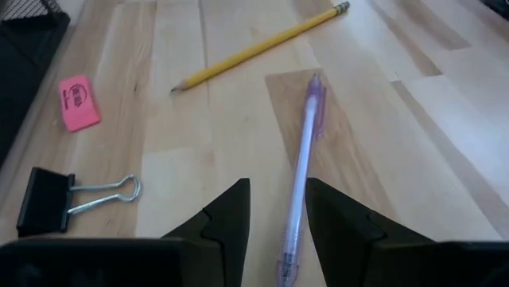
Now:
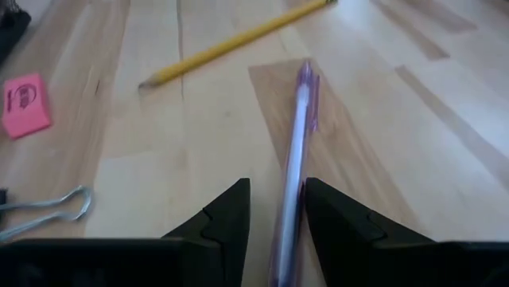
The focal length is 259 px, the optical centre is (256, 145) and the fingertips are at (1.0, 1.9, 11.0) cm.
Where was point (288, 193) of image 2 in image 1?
[296, 192]
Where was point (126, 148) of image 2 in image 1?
[164, 145]
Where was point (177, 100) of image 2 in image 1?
[204, 104]
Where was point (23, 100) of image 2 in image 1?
[76, 99]
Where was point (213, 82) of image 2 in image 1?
[234, 89]
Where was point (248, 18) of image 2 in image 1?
[265, 26]
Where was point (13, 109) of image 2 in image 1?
[69, 107]
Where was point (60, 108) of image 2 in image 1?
[105, 107]
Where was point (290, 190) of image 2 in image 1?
[298, 190]
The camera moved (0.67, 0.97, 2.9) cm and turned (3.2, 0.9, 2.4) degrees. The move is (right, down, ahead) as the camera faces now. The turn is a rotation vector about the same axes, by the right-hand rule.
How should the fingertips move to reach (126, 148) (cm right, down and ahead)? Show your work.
In image 1: (164, 145)
Lens distortion: small
Without the rotation = (164, 145) rotated by (-3.2, -0.9, -2.4) degrees = (160, 163)
Disparity in x = 160 − 126 = 34 px
Pixels from centre = 160 − 256 = -96 px
Depth = (focal length × move right − pixels from centre × move ahead) ÷ disparity = (259 × 0.67 − (-96) × 2.9) ÷ 34 = (173.53 − (-278.4)) ÷ 34 = 451.93 ÷ 34 = 13.3 cm
Right of the camera = (x − centre x) × depth ÷ focal length = (126 − 256) × 13.3 ÷ 259 = -6.7 cm
Down from the camera = (y − centre y) × depth ÷ focal length = (148 − 145) × 13.3 ÷ 259 = 0.2 cm
From the fingertips = (right, down, depth) − fingertips = (-6.7, 0.2, 13.3) − (1.0, 1.9, 11.0) = (-7.7, -1.7, 2.3) cm
Between the fingers? no
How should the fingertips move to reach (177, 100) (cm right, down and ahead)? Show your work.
In image 1: (204, 104)
Lens distortion: small
Without the rotation = (204, 104) rotated by (-3.2, -0.9, -2.4) degrees = (199, 121)
Disparity in x = 199 − 177 = 22 px
Pixels from centre = 199 − 256 = -57 px
Depth = (focal length × move right − pixels from centre × move ahead) ÷ disparity = (259 × 0.67 − (-57) × 2.9) ÷ 22 = (173.53 − (-165.3)) ÷ 22 = 338.83 ÷ 22 = 15.4 cm
Right of the camera = (x − centre x) × depth ÷ focal length = (177 − 256) × 15.4 ÷ 259 = -4.7 cm
Down from the camera = (y − centre y) × depth ÷ focal length = (100 − 145) × 15.4 ÷ 259 = -2.7 cm
From the fingertips = (right, down, depth) − fingertips = (-4.7, -2.7, 15.4) − (1.0, 1.9, 11.0) = (-5.7, -4.6, 4.4) cm
Between the fingers? no
